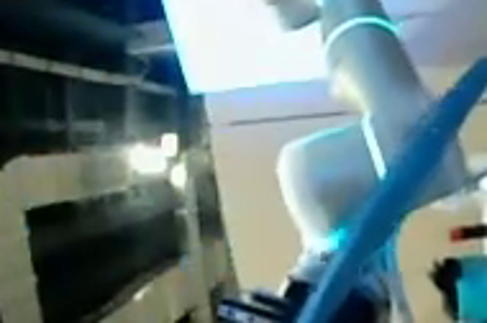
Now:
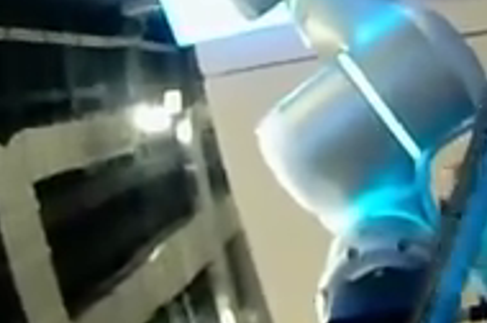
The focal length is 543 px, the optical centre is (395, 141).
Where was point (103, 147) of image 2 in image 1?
[96, 183]
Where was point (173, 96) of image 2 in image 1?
[170, 139]
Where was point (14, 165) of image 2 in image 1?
[7, 190]
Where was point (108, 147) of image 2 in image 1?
[101, 183]
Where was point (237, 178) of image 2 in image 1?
[231, 221]
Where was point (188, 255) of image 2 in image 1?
[172, 298]
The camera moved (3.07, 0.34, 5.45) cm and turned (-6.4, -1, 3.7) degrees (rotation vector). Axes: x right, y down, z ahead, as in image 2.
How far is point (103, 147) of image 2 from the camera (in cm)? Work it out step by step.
Same point in image 1: (96, 183)
Lens distortion: too large to triangulate
Depth by eye ≈ 432.9 cm
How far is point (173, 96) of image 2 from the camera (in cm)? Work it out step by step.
Same point in image 1: (170, 139)
Lens distortion: too large to triangulate
Depth by eye ≈ 533.6 cm
